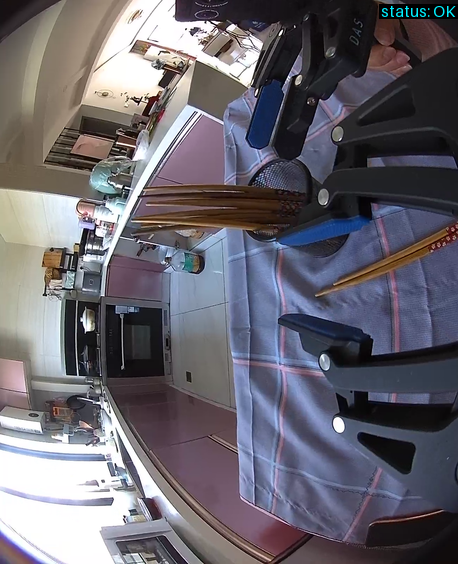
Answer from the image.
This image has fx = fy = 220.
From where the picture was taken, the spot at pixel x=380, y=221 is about 0.186 m away.
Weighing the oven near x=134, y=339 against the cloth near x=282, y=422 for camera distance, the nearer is the cloth.
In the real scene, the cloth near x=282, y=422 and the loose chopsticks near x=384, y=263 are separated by 0.237 m, point to point.
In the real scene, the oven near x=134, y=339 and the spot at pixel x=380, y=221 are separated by 2.313 m, point to point.
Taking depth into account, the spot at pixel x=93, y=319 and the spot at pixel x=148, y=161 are 1.845 m apart.
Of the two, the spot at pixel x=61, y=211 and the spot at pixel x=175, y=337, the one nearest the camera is the spot at pixel x=61, y=211.
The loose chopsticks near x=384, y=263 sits 0.178 m from the camera.
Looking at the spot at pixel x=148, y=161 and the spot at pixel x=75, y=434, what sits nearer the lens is the spot at pixel x=148, y=161.
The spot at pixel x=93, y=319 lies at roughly 1.979 m from the camera.
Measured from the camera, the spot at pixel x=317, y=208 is 0.083 m away.
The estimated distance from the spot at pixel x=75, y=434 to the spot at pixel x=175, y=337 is 1.571 m.
